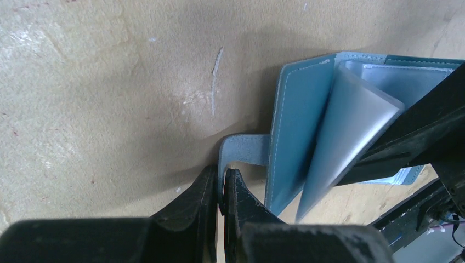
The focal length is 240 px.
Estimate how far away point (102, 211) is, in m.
0.13
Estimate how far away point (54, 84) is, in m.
0.09
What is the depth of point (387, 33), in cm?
16.5
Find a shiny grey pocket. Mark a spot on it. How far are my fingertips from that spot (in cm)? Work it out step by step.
Where the fingertips would meet: pixel (223, 172), depth: about 14.8 cm
Shiny grey pocket: pixel (346, 132), depth: about 13.0 cm
Ahead = object depth - fingertip depth = 13.0 - 14.8 = -1.8 cm
Right of the fingertips: about 6.9 cm
Down from the fingertips: about -2.5 cm
Total distance = sqrt(ahead^2 + right^2 + down^2) = sqrt((-1.8)^2 + 6.9^2 + (-2.5)^2) = 7.6 cm
